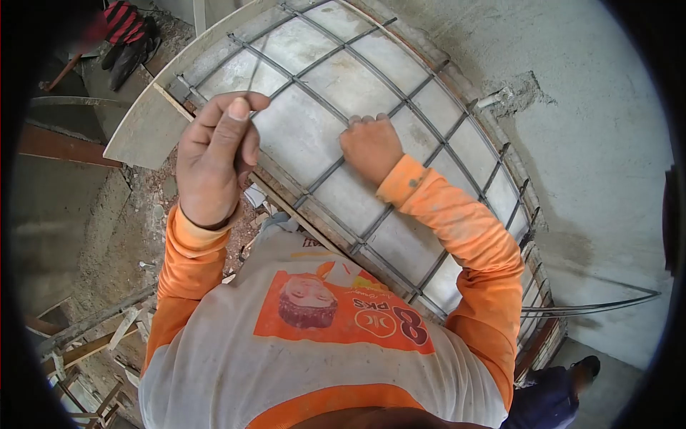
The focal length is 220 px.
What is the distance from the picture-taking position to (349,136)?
276mm

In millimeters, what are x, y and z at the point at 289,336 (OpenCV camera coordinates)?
(-45, 92, 153)

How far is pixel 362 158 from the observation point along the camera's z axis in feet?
0.89

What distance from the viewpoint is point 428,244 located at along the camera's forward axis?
1.383ft

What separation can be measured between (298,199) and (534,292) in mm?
1128

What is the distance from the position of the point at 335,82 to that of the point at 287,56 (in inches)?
4.53

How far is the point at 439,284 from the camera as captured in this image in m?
0.44

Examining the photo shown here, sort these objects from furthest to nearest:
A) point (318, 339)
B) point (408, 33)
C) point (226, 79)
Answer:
point (408, 33), point (226, 79), point (318, 339)

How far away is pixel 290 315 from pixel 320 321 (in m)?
0.03

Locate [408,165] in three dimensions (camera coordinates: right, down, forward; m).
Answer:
(0.075, -0.066, 0.253)

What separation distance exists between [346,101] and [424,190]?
0.780 ft

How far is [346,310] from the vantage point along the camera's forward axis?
204mm

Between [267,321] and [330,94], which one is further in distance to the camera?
[330,94]

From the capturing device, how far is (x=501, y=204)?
0.47 m

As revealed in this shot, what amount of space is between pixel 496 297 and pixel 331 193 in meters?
0.30

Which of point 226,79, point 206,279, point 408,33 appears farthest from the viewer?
point 408,33

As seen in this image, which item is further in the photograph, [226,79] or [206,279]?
[226,79]

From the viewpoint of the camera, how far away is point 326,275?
0.933 ft

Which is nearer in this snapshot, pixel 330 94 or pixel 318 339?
pixel 318 339

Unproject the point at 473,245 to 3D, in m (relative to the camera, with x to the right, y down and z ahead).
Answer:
(0.158, 0.031, 0.239)

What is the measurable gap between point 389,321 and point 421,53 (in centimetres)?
57.9

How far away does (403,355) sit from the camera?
16.3 cm

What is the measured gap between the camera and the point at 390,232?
0.40 meters
